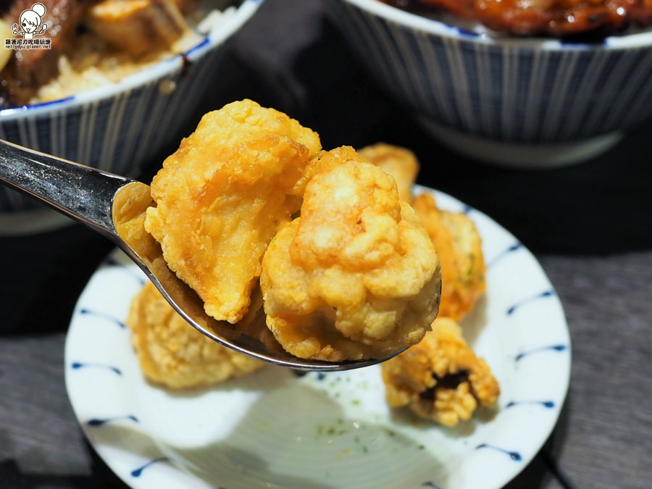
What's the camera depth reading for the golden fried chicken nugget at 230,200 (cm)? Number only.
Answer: 17.2
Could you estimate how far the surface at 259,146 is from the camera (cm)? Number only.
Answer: 16.8
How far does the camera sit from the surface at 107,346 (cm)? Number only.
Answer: 21.7
